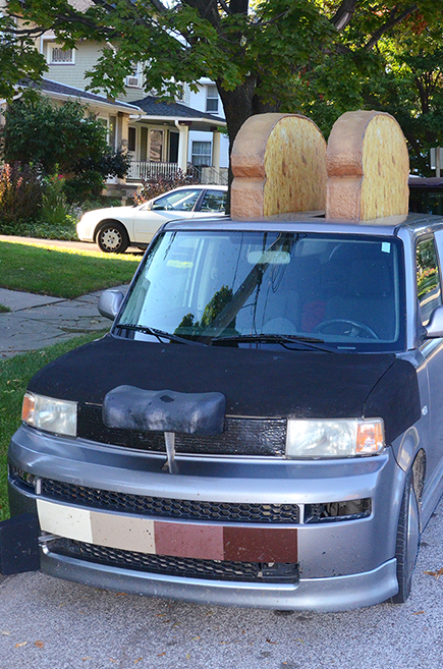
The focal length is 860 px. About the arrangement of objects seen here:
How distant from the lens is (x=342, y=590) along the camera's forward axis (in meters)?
3.42

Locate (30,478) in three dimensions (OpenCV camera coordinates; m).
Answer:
(-0.85, 0.64, 3.86)

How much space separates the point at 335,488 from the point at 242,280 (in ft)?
5.11

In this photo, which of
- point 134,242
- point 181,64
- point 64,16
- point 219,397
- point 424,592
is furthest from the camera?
point 134,242

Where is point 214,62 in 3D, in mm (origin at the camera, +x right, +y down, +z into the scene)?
(-74, -2838, 8928)

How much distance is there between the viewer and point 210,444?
346cm

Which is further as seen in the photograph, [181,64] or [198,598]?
[181,64]

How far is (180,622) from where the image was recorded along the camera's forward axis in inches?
151

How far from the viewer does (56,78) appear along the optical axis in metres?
36.2

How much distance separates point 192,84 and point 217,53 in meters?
0.45

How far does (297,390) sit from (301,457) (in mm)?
289

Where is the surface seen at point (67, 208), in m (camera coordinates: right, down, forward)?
(-4.22, -3.47, 23.63)

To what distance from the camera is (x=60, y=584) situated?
13.8ft

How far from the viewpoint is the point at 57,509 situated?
366 centimetres

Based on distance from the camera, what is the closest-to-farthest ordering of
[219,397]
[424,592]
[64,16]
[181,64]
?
1. [219,397]
2. [424,592]
3. [181,64]
4. [64,16]

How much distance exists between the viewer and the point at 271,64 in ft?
31.7

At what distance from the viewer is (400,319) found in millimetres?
4292

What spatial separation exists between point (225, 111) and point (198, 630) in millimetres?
8417

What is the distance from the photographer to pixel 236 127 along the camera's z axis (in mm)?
11143

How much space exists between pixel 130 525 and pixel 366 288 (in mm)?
1774

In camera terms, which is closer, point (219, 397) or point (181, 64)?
point (219, 397)

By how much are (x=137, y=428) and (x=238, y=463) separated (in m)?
0.43
